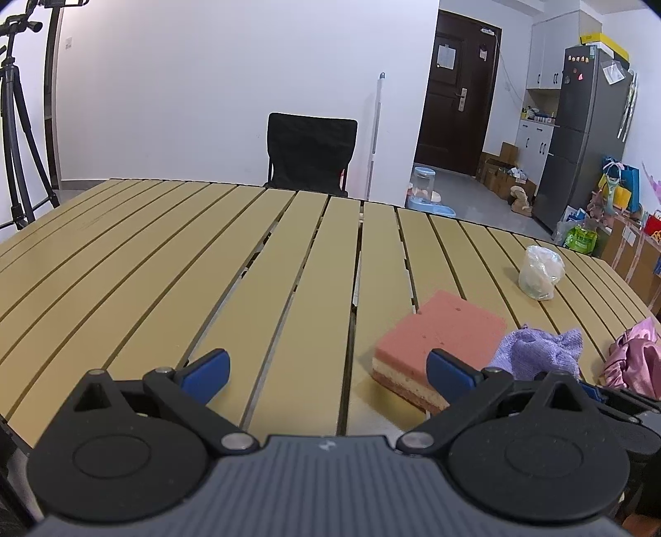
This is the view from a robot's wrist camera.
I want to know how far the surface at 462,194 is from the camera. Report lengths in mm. Its depth is about 2777 millimetres.
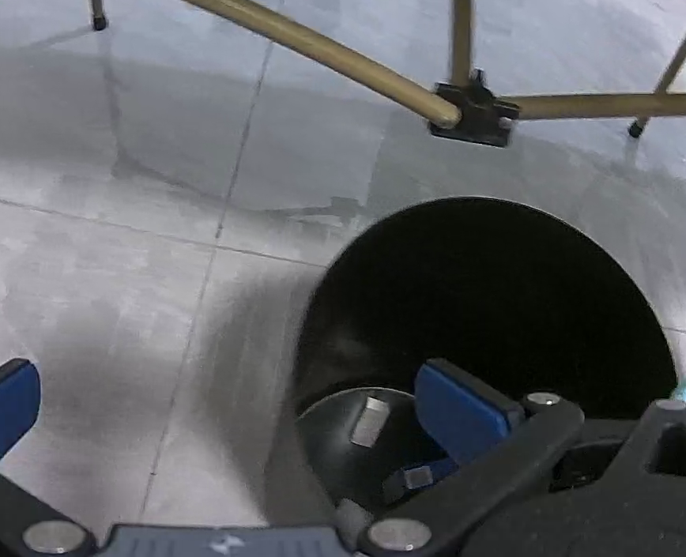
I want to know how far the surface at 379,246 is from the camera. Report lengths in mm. Its depth is about 322 millimetres.
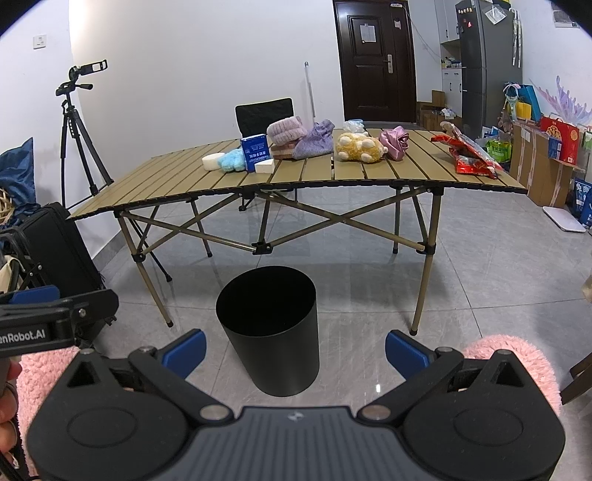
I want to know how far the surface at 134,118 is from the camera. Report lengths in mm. Its depth is about 1949 millimetres.
